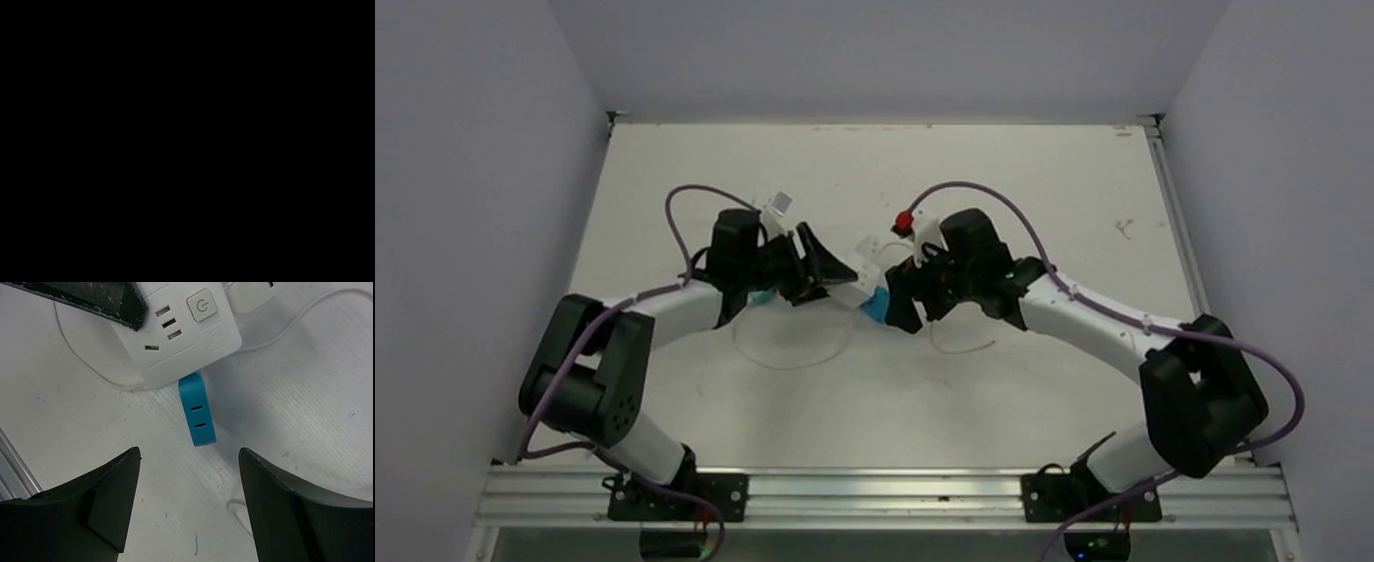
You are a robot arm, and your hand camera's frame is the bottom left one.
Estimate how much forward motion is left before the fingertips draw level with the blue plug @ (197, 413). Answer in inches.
0.4 in
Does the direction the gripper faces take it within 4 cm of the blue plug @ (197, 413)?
yes
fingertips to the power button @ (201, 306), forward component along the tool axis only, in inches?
1.2 in
